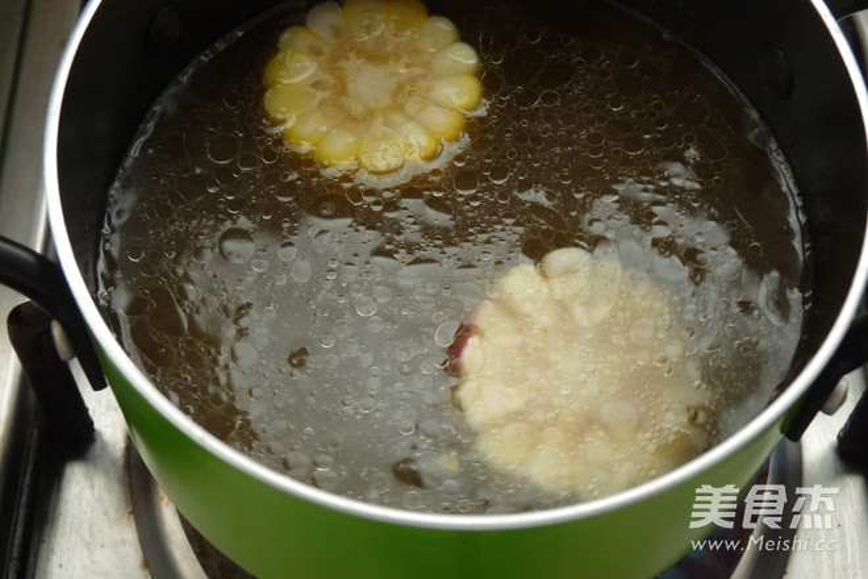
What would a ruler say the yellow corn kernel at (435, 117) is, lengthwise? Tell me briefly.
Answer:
About 14 mm.
